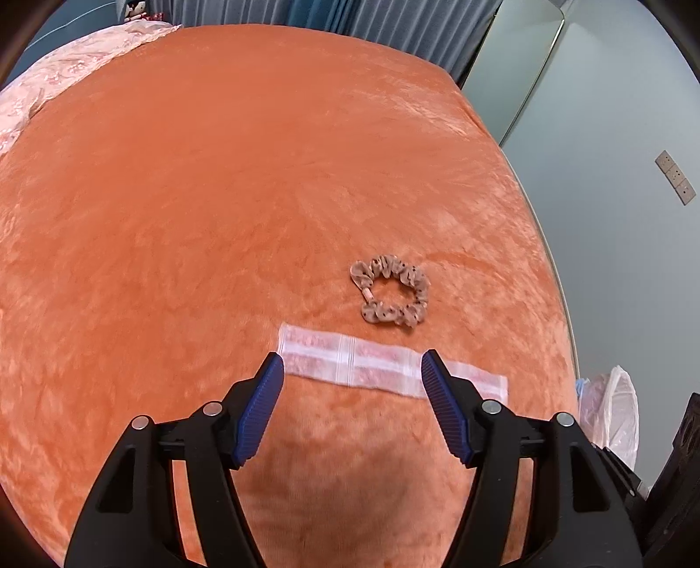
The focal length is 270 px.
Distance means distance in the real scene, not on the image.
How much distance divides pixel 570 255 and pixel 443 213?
1190 mm

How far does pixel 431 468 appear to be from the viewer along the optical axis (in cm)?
17.7

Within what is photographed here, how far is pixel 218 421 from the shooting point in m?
0.068

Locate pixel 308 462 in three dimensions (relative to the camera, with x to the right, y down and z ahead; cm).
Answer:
(-3.0, 12.8, 16.1)

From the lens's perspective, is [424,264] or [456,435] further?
[424,264]

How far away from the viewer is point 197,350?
177 millimetres

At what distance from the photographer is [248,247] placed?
0.231 meters

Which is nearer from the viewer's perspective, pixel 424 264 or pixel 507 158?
pixel 424 264

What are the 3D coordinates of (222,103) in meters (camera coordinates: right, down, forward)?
(-0.215, -0.302, 0.338)

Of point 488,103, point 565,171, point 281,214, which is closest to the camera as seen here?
point 281,214

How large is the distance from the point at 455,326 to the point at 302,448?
17.9cm

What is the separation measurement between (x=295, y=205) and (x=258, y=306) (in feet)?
0.385

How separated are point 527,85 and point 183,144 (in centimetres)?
211.6

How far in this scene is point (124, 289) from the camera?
0.577ft

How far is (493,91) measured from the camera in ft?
4.319

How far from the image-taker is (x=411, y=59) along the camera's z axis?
82.7 cm

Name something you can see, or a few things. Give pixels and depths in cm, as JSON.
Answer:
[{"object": "orange bed cover", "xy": [219, 175], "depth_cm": 26.3}, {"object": "beige spotted scrunchie", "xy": [390, 291], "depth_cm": 24.9}]

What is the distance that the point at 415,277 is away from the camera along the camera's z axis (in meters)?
0.246
